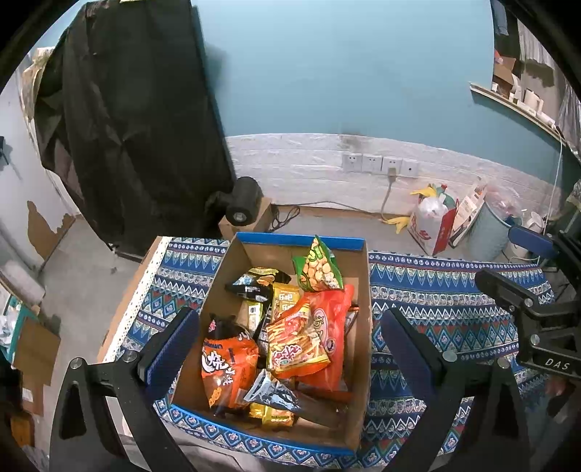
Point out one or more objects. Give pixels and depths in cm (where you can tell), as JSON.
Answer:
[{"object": "green cracker packet", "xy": [320, 269], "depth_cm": 31.1}, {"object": "orange packet", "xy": [229, 363], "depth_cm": 26.9}, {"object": "silver packet", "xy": [272, 392], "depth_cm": 22.9}, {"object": "red-and-yellow stick-snack packet", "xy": [298, 341], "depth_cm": 24.8}, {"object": "cardboard box", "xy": [358, 327]}]

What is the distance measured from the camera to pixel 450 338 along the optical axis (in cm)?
31.9

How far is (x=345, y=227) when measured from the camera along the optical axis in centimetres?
103.8

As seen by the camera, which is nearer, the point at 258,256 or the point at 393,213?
the point at 258,256

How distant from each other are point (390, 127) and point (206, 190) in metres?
0.771

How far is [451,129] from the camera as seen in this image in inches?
24.60

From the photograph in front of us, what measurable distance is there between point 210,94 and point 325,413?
41.21 inches

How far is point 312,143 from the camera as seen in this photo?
2.781 feet

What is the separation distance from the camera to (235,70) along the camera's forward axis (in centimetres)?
64.5

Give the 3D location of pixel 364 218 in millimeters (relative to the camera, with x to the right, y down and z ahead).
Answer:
(374, -129, 1059)

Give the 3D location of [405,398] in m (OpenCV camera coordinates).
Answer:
(0.186, 0.247, 0.257)

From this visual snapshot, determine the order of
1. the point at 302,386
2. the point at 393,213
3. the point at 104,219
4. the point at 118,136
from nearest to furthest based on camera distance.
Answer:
1. the point at 302,386
2. the point at 118,136
3. the point at 104,219
4. the point at 393,213

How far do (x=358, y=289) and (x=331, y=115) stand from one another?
0.675 meters

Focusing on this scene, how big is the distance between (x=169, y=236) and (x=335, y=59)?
84.4 cm

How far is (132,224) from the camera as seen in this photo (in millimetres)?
632

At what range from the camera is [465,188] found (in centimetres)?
77.1

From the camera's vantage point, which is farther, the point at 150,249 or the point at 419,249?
the point at 419,249

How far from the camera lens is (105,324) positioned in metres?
0.782
